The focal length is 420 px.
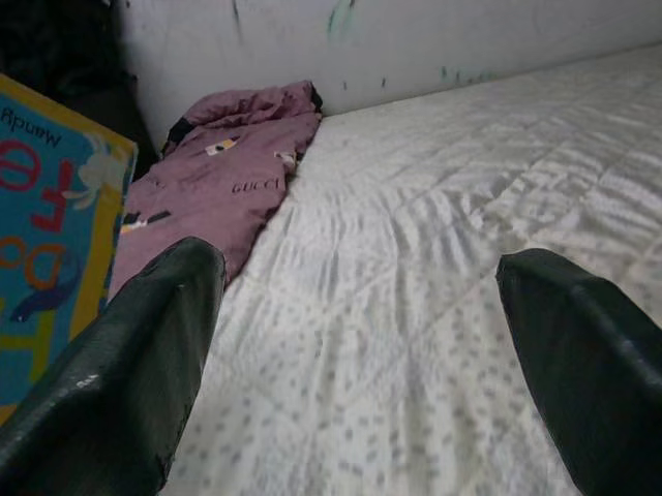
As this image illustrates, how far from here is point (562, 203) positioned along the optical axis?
19.51 inches

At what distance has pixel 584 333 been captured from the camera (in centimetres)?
7.0

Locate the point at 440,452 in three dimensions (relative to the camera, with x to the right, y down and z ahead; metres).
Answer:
(0.066, 0.126, 0.255)

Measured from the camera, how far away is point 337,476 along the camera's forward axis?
257 mm

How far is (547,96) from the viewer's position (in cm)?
95.9

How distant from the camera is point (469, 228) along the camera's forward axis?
0.493 m

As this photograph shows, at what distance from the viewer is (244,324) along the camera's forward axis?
1.387ft

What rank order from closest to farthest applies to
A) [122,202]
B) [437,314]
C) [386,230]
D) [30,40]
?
[122,202] → [437,314] → [386,230] → [30,40]

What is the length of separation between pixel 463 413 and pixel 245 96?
1221 millimetres

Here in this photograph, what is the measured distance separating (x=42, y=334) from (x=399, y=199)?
48.0cm

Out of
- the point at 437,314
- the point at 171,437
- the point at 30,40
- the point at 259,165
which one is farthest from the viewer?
the point at 30,40

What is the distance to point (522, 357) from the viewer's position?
94 millimetres

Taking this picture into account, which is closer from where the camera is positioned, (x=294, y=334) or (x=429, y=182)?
(x=294, y=334)

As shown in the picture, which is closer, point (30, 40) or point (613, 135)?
point (613, 135)

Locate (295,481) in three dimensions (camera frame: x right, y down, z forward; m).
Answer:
(-0.022, 0.146, 0.261)

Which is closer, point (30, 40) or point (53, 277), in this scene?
point (53, 277)

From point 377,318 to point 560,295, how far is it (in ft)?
1.024

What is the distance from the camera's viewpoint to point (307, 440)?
28.5 cm

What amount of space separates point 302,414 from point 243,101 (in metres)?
1.165

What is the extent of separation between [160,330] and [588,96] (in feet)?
3.426

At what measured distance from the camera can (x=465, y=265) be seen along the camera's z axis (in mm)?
426

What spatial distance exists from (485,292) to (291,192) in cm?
45.8

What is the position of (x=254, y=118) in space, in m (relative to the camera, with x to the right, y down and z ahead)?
(-0.231, -0.386, 1.290)
